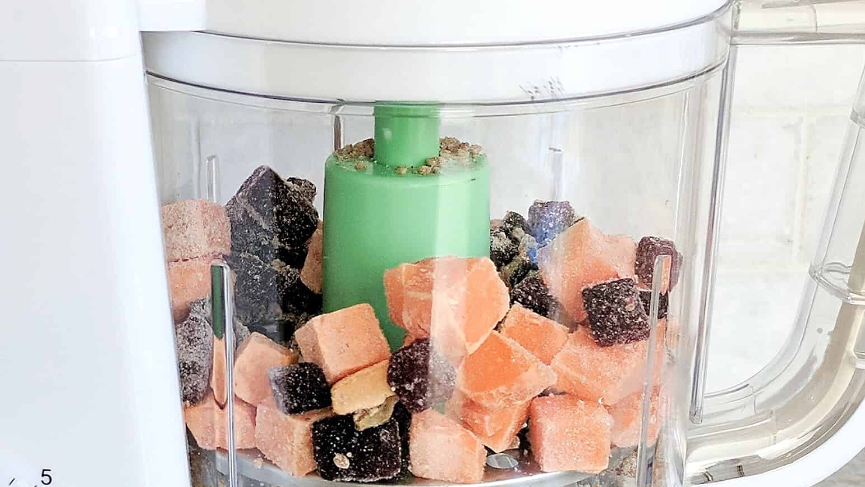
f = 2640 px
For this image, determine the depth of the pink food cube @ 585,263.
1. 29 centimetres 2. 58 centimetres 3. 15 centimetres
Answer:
2.
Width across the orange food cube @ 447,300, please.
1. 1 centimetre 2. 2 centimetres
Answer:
2.
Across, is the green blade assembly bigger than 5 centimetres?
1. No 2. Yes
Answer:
1.
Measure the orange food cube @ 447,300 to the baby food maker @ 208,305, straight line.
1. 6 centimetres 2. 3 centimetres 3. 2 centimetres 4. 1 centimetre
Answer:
1.
